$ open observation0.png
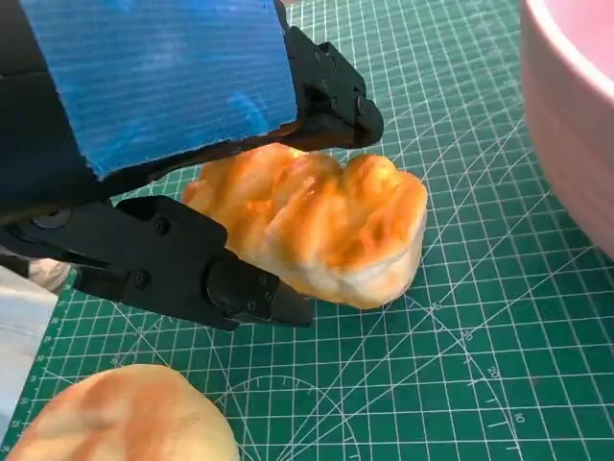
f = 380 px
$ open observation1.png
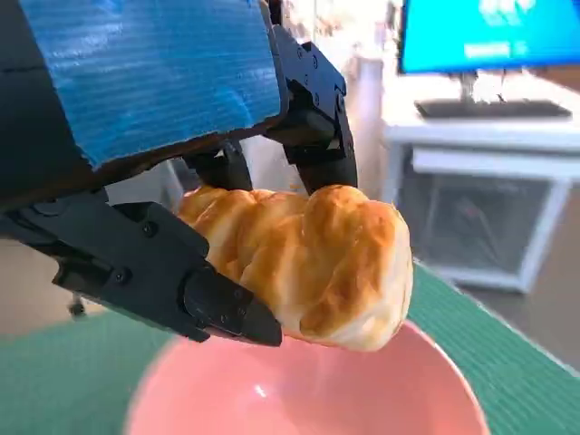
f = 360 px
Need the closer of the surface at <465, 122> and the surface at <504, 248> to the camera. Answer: The surface at <465, 122>.
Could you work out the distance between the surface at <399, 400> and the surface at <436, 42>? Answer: Approx. 916mm.
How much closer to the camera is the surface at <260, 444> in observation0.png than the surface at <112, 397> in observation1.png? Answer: 165mm.
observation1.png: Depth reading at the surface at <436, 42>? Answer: Approx. 895mm.
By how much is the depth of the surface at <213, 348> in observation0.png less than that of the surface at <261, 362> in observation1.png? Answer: 99mm.
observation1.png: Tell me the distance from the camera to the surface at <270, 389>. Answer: Approx. 267mm.
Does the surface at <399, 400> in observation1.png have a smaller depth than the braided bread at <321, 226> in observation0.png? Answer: No.
